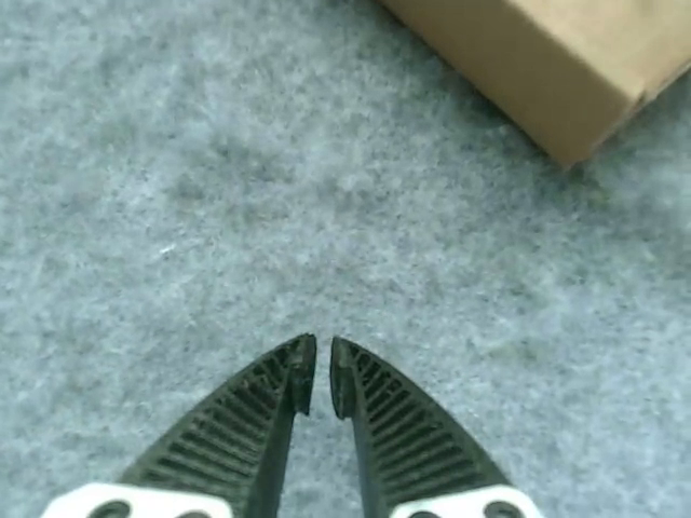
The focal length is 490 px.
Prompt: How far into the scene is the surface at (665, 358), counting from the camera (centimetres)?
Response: About 13.1 cm.

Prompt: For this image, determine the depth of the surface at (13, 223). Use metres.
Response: About 0.152 m.

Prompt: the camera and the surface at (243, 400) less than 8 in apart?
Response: Yes.

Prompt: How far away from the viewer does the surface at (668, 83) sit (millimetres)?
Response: About 107 mm.

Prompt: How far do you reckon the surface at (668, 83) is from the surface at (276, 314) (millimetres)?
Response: About 112 mm.

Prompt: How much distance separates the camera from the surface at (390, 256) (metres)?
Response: About 0.141 m.

